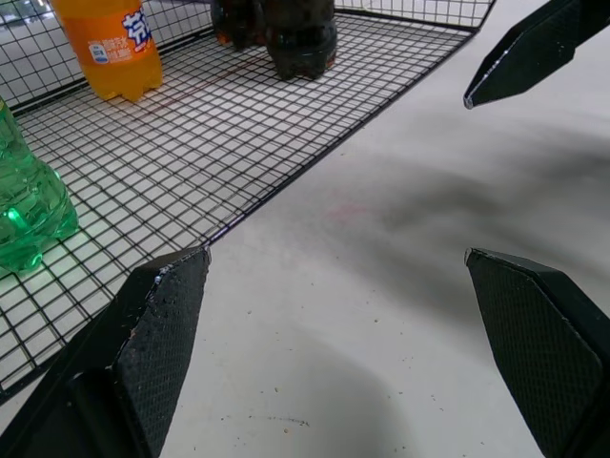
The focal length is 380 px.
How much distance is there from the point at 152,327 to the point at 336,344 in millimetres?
91

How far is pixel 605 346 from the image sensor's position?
0.057m

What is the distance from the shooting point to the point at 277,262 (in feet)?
0.584

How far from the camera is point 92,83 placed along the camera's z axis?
12.11 inches

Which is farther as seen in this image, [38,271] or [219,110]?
[219,110]

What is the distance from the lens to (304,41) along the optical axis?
29.4cm

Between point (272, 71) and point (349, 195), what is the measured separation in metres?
0.191

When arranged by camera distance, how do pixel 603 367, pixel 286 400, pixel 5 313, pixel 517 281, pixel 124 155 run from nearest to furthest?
pixel 603 367 → pixel 517 281 → pixel 286 400 → pixel 5 313 → pixel 124 155

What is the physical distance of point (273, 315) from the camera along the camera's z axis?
0.157 metres

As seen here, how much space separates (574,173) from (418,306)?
127 mm

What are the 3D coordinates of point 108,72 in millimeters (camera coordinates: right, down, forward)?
(-156, -126, 295)

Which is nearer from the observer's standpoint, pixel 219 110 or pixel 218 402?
pixel 218 402

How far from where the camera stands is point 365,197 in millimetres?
205

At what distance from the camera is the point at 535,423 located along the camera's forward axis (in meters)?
0.072

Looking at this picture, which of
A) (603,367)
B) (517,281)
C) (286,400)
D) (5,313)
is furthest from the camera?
(5,313)

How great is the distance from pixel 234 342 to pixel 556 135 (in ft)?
0.732

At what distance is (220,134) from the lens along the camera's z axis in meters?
0.272

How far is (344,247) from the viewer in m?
0.180

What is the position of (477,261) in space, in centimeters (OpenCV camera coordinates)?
(4.5, 0.8, 9.8)

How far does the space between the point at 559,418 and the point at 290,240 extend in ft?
0.447

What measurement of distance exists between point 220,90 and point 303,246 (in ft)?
0.670

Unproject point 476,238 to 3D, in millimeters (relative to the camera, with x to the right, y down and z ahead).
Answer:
(80, 3, 175)

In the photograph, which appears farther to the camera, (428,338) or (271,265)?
(271,265)
